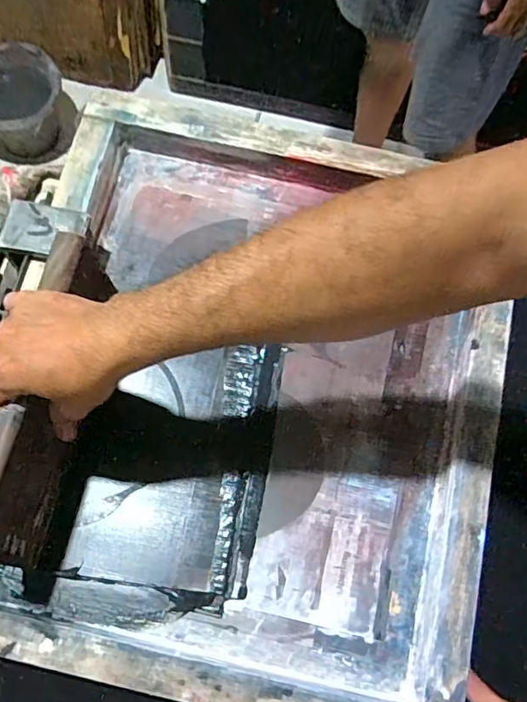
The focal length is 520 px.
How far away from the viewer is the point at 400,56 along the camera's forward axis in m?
1.283

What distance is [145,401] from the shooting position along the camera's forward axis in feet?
1.645

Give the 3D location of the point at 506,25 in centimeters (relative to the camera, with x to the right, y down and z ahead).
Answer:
(32.8, -42.3, 85.1)

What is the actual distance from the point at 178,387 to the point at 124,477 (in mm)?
103

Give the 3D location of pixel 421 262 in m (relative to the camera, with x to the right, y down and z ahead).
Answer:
(0.084, -0.042, 0.300)

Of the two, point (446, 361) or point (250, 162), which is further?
point (250, 162)

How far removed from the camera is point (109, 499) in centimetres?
46.3

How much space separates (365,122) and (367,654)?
1.423m

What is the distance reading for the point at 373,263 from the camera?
302mm

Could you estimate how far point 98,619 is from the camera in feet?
1.354

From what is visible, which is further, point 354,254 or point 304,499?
point 304,499

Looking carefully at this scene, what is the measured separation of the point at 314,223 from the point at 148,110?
37.5cm

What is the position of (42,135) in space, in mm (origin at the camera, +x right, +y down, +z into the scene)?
(-596, -546, 1523)

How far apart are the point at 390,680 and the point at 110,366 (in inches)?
14.00

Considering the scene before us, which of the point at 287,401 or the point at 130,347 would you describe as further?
the point at 287,401

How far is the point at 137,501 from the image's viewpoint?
0.464m

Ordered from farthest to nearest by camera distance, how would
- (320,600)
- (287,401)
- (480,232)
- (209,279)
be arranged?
(287,401)
(320,600)
(209,279)
(480,232)

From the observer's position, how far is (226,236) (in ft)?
1.962

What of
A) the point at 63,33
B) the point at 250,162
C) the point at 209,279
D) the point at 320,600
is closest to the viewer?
the point at 209,279

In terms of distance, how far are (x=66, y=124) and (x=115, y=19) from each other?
28.6 cm

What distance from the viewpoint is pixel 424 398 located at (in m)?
0.526

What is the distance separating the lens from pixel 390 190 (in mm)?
304

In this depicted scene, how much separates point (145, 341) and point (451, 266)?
0.184m
